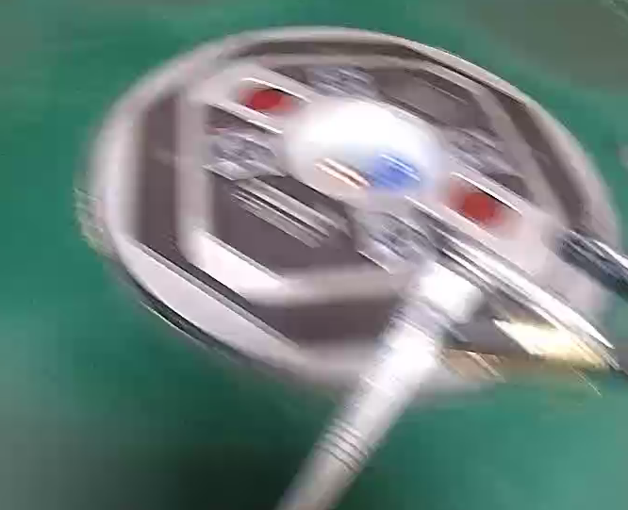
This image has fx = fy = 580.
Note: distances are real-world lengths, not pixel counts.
**The point at (9, 42) is how far from the point at (180, 186)?**
about 0.163 m

**Looking at this photo, is the point at (414, 169) or the point at (3, 506) farther from where the picture was taken?**
the point at (414, 169)

**What's the depth to the point at (33, 253)?**
about 0.171 m

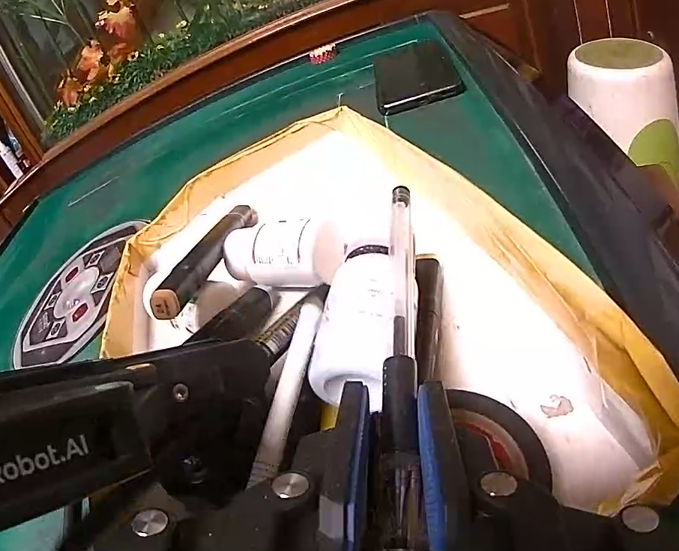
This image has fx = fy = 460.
**The point at (491, 478) is how far from the point at (28, 115)?**
about 1.856 m

**Looking at this photo, is the point at (499, 77) or the point at (28, 115) farther from where the picture was taken?**
the point at (28, 115)

**What's the depth to the point at (491, 478)?**
about 0.077 m

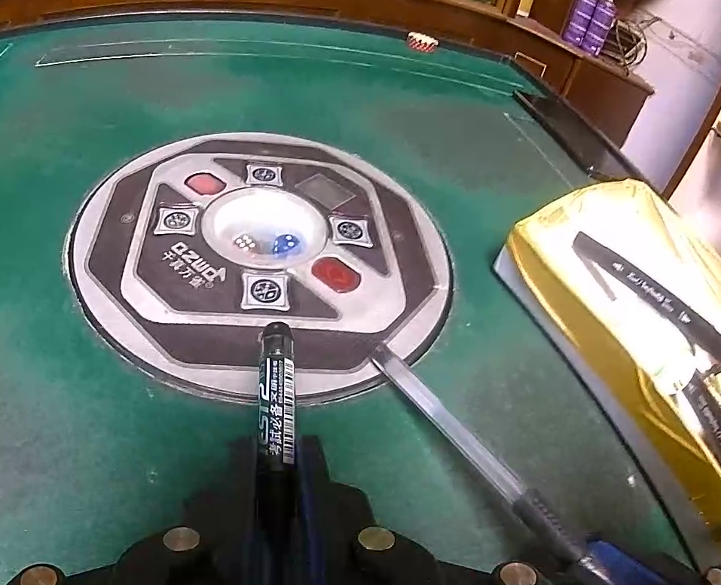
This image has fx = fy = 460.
**The point at (190, 528) is how far from the point at (200, 388)?**
about 0.090 m

**Looking at this photo, is the point at (200, 388) or the point at (596, 353) farther from where the picture was taken?**
the point at (596, 353)

**What's the depth to the point at (190, 528)?**
about 0.075 m

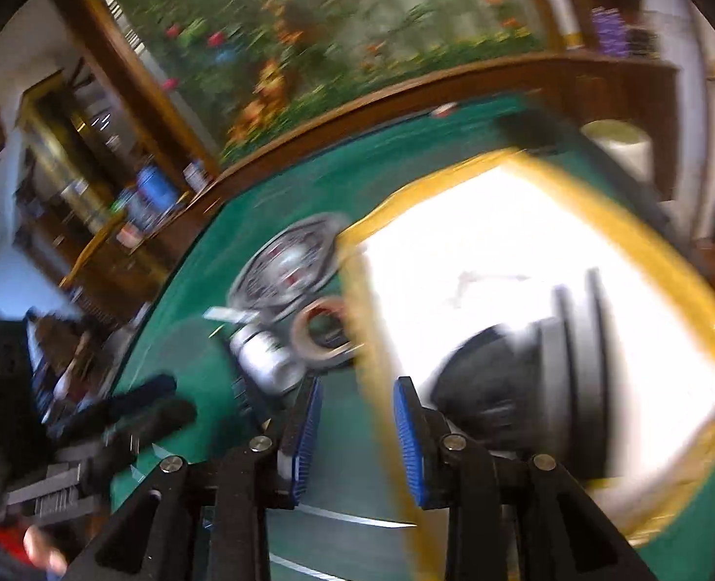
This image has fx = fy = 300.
**The point at (336, 406) is how far from the point at (260, 443)?**
about 0.138 m

**Looking at this photo, is the point at (428, 197) or the point at (260, 443) farther from where the picture was taken?**
the point at (428, 197)

**What's the depth to the point at (246, 137)?**
about 1.329 m

